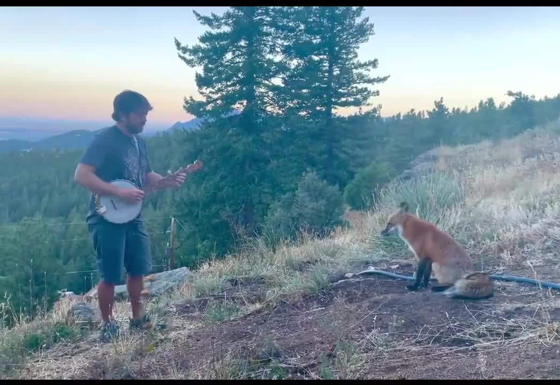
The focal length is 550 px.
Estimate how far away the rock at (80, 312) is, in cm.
633.2
